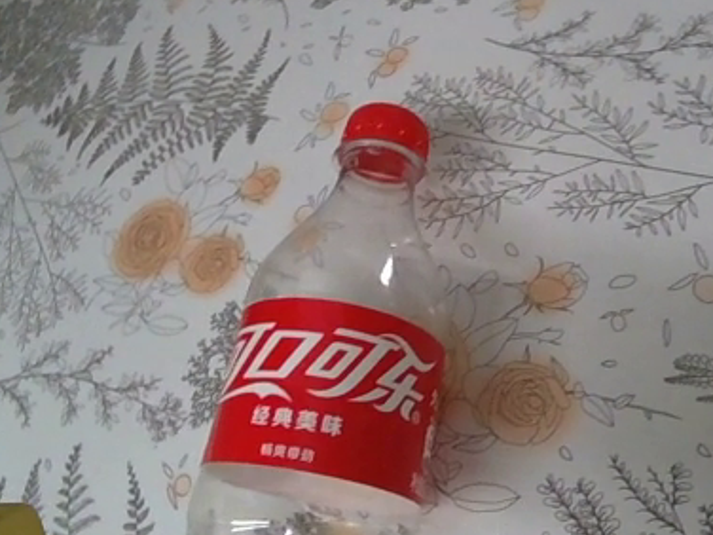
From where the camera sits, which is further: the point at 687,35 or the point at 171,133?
the point at 171,133

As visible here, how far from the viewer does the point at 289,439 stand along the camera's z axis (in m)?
0.19

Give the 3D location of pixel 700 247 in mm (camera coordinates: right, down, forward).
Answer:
(106, -6, 222)

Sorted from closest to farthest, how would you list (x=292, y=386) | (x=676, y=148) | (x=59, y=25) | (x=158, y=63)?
(x=292, y=386) → (x=676, y=148) → (x=158, y=63) → (x=59, y=25)

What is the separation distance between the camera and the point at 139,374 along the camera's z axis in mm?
300

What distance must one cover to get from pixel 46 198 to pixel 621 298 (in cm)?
29.1

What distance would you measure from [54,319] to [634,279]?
248mm

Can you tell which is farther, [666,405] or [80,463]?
[80,463]

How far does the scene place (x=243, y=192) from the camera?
32.2cm

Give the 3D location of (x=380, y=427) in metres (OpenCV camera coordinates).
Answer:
(0.006, 0.041, 0.191)

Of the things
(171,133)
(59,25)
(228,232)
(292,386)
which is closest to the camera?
(292,386)

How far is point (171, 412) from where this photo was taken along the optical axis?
284 mm

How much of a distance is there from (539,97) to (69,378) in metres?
0.22

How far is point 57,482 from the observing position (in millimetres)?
292

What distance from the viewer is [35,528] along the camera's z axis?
0.09 m

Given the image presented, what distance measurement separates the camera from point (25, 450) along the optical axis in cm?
30.8

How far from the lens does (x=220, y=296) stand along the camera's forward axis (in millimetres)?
300

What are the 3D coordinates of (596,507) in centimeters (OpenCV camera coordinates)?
(6.6, 6.6, 20.2)

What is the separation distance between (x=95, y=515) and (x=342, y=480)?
135 mm

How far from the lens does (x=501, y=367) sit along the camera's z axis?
23.3cm

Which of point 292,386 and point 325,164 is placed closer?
point 292,386

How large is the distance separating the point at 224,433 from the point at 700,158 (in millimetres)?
172

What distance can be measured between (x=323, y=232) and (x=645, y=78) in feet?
0.44
